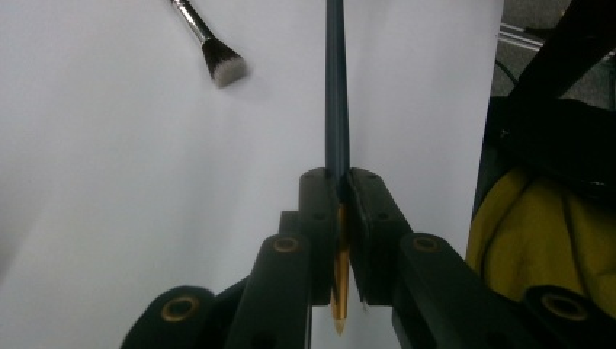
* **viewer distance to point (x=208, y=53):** 8 in
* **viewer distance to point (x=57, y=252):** 7 in
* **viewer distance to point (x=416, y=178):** 8 in
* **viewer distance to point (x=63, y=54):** 8 in
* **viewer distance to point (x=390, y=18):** 10 in
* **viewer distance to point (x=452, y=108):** 9 in
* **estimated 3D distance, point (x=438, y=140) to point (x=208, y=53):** 7 in
